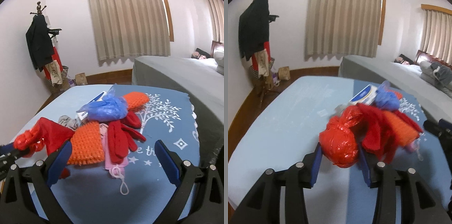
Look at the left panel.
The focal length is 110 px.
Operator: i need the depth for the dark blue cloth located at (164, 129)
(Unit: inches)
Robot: 9.1
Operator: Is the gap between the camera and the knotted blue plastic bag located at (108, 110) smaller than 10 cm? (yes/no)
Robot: No.
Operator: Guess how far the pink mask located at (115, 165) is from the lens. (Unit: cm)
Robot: 16.0
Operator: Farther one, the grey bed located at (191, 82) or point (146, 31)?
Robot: point (146, 31)
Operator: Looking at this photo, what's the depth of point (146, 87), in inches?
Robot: 16.3
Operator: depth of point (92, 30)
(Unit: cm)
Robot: 153.8
